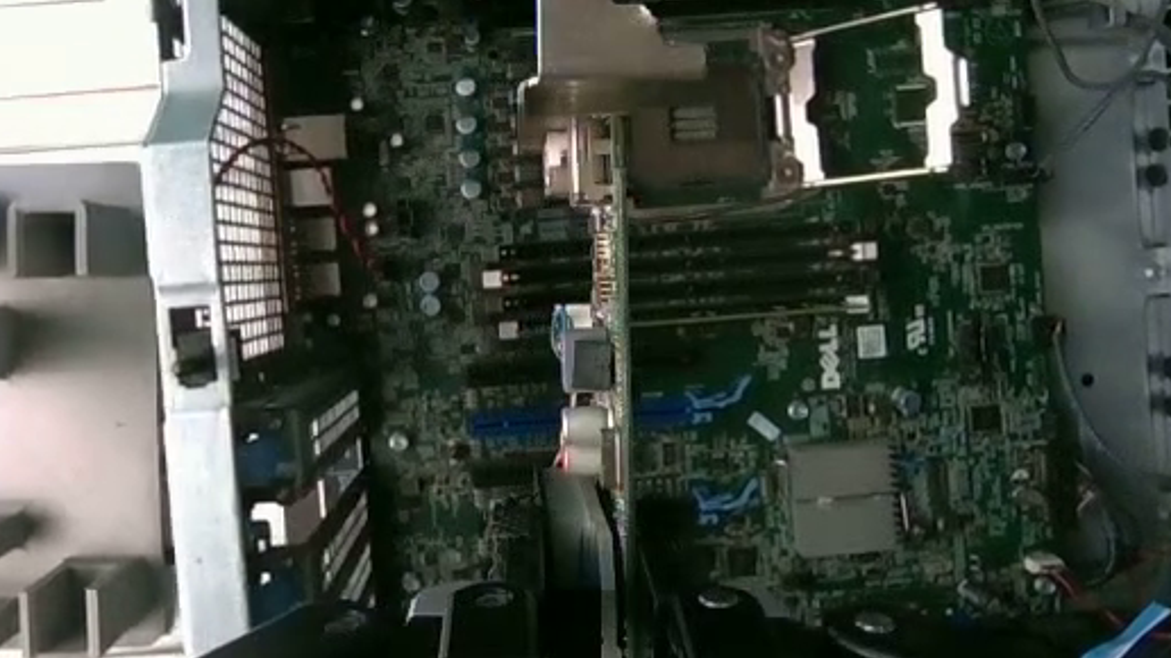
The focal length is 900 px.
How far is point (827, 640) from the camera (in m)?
0.099
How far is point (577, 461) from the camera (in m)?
0.156
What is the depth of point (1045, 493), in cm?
36.9
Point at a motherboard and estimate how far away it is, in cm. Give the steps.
Pixel: (838, 352)
Endpoints: (300, 289), (1037, 249)
Span in the image = √((1037 - 300)² + (289 - 249)²) = 738 px
Actual span ≈ 30.1 cm
Depth = focal length · actual span / span in the image = 900 · 30.1 / 738 = 36.7 cm
